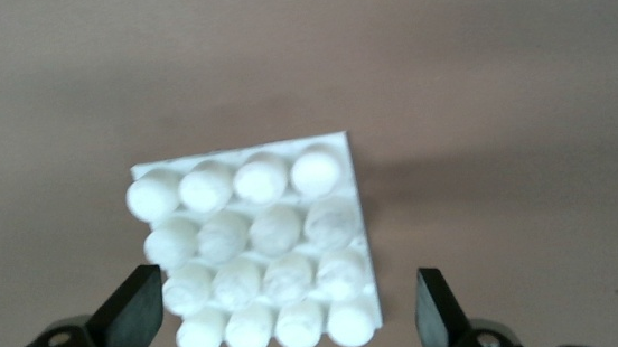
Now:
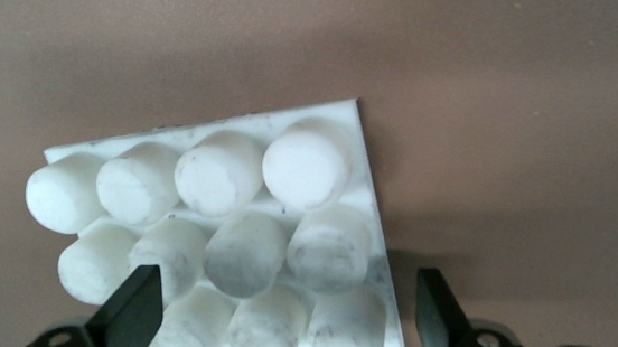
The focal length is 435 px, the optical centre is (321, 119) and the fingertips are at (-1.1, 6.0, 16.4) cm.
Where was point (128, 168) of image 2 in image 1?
[204, 176]
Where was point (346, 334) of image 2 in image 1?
[341, 276]
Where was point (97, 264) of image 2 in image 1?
[175, 241]
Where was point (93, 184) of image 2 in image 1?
[177, 188]
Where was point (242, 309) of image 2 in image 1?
[274, 265]
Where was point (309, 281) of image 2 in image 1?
[318, 243]
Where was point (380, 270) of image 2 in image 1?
[361, 236]
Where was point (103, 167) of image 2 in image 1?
[186, 176]
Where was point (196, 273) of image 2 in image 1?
[243, 244]
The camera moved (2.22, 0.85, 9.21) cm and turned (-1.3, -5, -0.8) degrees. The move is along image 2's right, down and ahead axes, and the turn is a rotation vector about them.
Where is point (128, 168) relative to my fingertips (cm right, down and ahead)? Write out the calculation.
In image 1: (204, 176)
Lens distortion: small
With the camera's turn undone = (204, 176) rotated by (1.3, 5, 0.8) degrees = (243, 164)
Shift in x = 243 - 128 = 115 px
Pixels from centre = 243 - 321 = -78 px
Depth = (focal length * move right - pixels from centre * move ahead) / shift = (435 * 2.22 - (-78) * 9.21) / 115 = (965.7 - (-718.38)) / 115 = 1684.08 / 115 = 14.6 cm
Right of the camera = (x - centre x) * depth / focal length = (128 - 321) * 14.6 / 435 = -6.5 cm
Down from the camera = (y - centre y) * depth / focal length = (168 - 119) * 14.6 / 435 = 1.6 cm
From the fingertips = (right, down, depth) - fingertips = (-6.5, 1.6, 14.6) - (-1.1, 6.0, 16.4) = (-5.4, -4.4, -1.8) cm
Is that point where the fingertips would close? no
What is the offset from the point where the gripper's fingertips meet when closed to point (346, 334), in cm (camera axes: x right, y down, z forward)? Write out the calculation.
In image 1: (341, 276)
Lens distortion: small
With the camera's turn undone = (341, 276) rotated by (1.3, 5, 0.8) degrees = (377, 267)
Shift in y = 267 - 334 = -67 px
Pixels from centre = 267 - 119 = 148 px
Depth = (focal length * move down - pixels from centre * move ahead) / shift = (435 * 0.85 - 148 * 9.21) / (-67) = (369.75 - 1363.08) / (-67) = -993.33 / (-67) = 14.8 cm
Right of the camera = (x - centre x) * depth / focal length = (346 - 321) * 14.8 / 435 = 0.9 cm
Down from the camera = (y - centre y) * depth / focal length = (334 - 119) * 14.8 / 435 = 7.3 cm
From the fingertips = (right, down, depth) - fingertips = (0.9, 7.3, 14.8) - (-1.1, 6.0, 16.4) = (2.0, 1.3, -1.6) cm
Is that point where the fingertips would close? maybe
